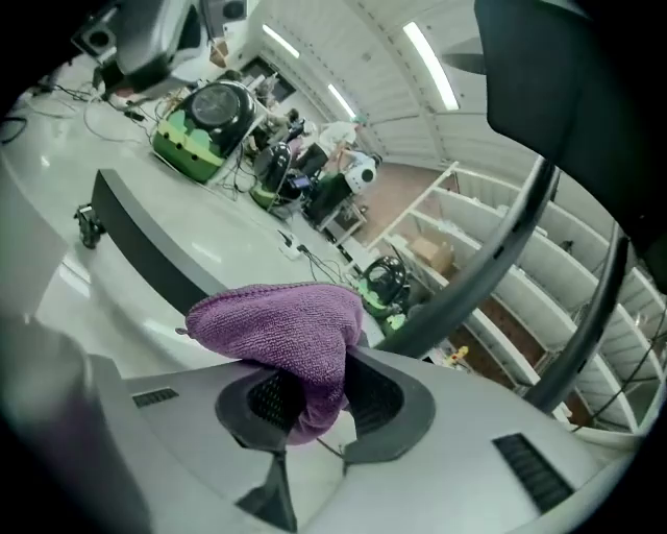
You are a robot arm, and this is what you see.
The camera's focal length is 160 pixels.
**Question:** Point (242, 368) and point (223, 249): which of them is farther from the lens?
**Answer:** point (223, 249)

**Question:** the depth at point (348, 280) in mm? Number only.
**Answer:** 1387

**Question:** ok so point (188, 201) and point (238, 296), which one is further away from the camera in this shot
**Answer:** point (188, 201)

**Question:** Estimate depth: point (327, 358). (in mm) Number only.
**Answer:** 76

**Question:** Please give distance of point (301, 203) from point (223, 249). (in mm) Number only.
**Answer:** 815

